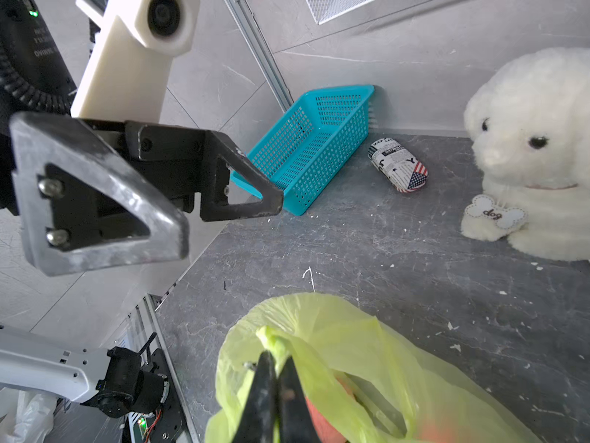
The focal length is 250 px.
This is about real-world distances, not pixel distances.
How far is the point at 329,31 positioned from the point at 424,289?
1.779 ft

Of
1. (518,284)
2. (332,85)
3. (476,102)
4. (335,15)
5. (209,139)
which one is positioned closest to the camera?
(209,139)

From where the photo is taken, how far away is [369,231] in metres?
0.484

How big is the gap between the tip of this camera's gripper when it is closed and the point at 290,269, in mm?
429

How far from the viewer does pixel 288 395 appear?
0.070 meters

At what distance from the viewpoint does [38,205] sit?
89 millimetres

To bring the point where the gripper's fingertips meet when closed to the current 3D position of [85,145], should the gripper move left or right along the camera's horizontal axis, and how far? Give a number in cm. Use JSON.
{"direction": "left", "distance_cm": 7.8}

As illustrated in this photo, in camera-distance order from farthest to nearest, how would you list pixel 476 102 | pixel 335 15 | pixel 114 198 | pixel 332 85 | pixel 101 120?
pixel 332 85 > pixel 335 15 > pixel 476 102 > pixel 101 120 > pixel 114 198

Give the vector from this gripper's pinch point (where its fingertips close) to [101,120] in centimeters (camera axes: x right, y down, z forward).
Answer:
(-9.6, -10.0, 2.9)

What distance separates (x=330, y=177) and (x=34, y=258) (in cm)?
55.9

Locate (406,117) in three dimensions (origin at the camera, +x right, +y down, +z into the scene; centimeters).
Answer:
(25.8, -22.6, 59.7)

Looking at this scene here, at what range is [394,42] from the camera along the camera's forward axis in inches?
19.56

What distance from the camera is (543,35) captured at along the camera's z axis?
0.364 metres

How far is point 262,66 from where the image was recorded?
755mm

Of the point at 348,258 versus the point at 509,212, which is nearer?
the point at 509,212

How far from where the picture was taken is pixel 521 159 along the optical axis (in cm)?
24.6

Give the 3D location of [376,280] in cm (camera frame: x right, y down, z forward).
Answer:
(13.4, 9.2, 42.2)

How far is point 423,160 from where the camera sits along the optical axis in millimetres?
522

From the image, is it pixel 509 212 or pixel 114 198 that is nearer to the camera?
pixel 114 198

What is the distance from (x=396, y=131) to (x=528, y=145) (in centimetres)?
39.6

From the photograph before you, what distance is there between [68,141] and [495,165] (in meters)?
0.336

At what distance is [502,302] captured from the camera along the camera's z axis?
0.330 meters

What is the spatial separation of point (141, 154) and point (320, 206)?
477 millimetres

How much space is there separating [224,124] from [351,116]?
39.1cm

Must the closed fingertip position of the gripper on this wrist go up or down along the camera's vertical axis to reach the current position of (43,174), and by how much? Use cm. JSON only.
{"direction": "up", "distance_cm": 6.7}

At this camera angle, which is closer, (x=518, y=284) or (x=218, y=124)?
(x=518, y=284)

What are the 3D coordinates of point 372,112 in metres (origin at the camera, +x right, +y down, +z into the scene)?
(0.196, -0.261, 0.650)
